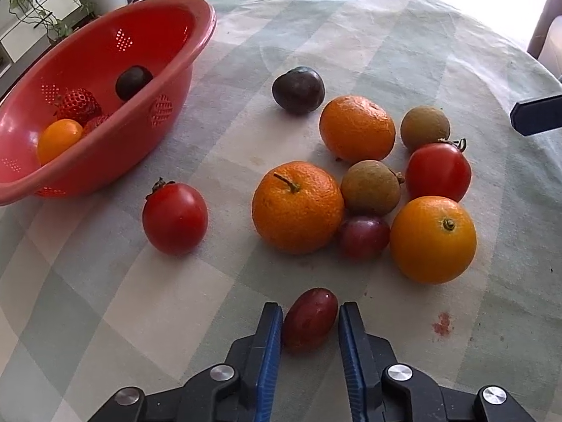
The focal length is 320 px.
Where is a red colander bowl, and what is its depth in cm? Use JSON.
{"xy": [198, 25], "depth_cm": 14.6}
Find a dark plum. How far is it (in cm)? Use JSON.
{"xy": [298, 89], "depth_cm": 16.6}
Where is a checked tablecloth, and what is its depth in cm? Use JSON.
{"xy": [421, 40], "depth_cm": 21.8}
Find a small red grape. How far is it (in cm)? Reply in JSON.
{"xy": [310, 326], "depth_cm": 11.5}
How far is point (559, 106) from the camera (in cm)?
11.6
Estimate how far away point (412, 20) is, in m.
0.233
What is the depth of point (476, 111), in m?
0.180
